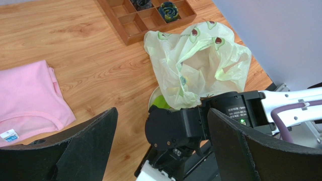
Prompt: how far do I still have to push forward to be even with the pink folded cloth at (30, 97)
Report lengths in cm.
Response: Approx. 17.7 centimeters.

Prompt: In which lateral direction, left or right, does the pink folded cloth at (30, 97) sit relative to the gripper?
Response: Left, that's it.

